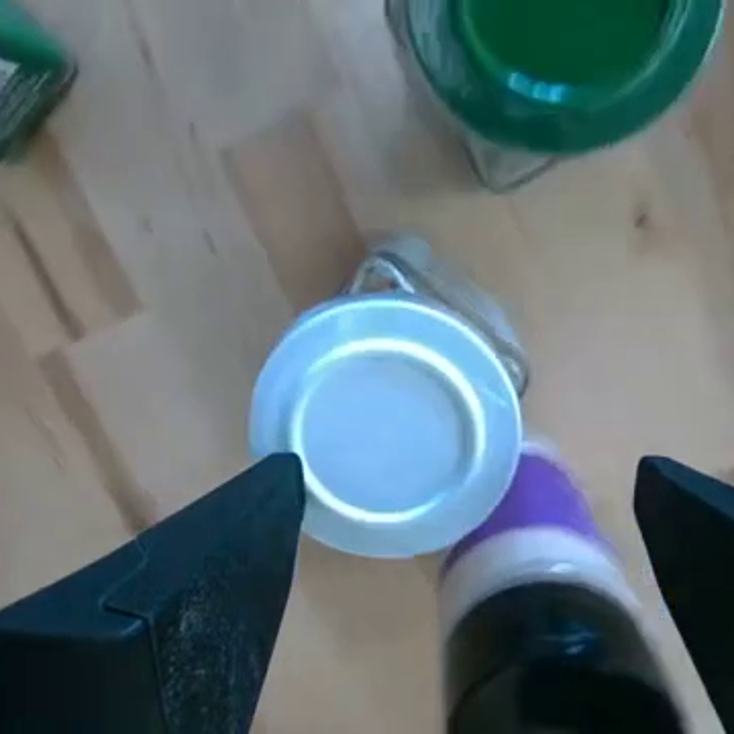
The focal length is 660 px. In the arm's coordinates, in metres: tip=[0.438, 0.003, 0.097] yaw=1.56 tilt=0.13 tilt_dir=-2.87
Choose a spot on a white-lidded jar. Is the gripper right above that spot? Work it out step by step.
White-lidded jar: pixel (388, 427)
Spot straight below the gripper: (472, 480)
Error right in the picture: about -0.013 m
Error up in the picture: about 0.009 m
Picture right, in the arm's axes = (cos(yaw), sin(yaw)) = (cos(1.56), sin(1.56)) = (0.011, 1.000)
Picture up, in the arm's axes = (-sin(yaw), cos(yaw)) = (-1.000, 0.011)
Move = error right * picture right + error up * picture up = -0.013 * (0.011, 1.000) + 0.009 * (-1.000, 0.011) = (-0.009, -0.013) m
Goal = tip + move = (0.438, 0.003) + (-0.009, -0.013) = (0.429, -0.010) m
Distance to move = sqrt((-0.009)^2 + (-0.013)^2) = 0.016 m
Lined up (within 0.02 m)? 0.016 < 0.02, so yes
